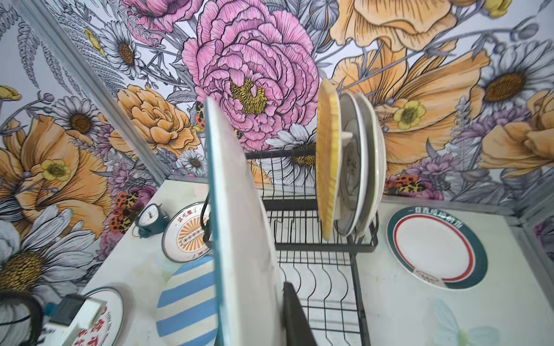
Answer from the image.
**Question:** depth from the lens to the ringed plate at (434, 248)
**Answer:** 47.1 cm

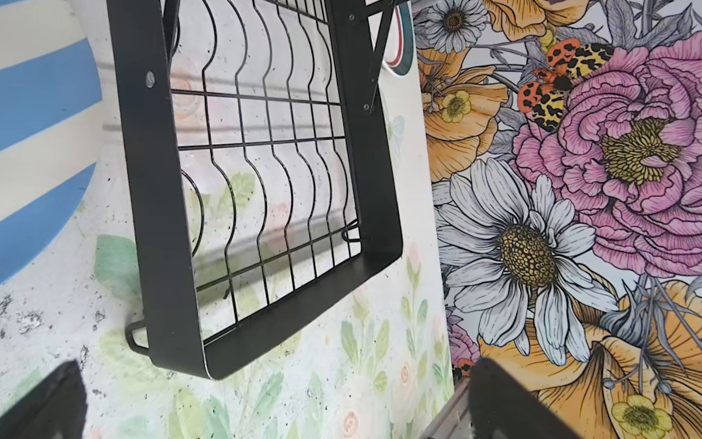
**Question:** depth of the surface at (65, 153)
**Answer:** 19.5 cm

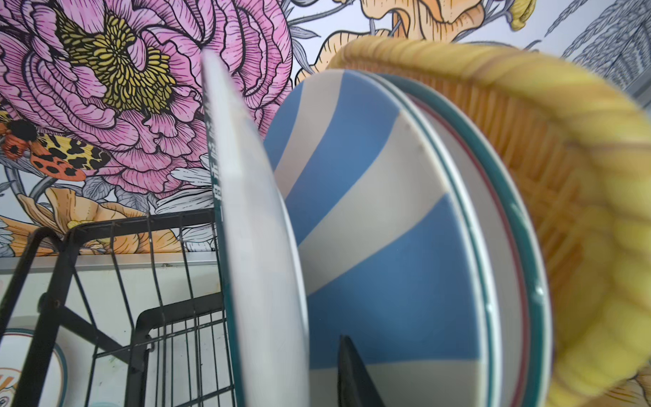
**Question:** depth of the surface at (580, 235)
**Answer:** 6.4 cm

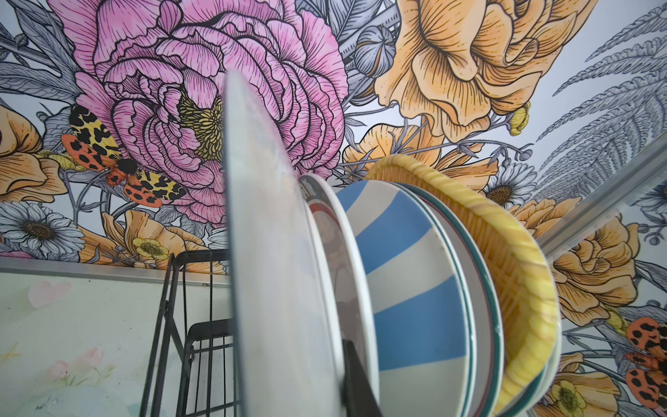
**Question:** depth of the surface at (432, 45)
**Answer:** 28.7 cm

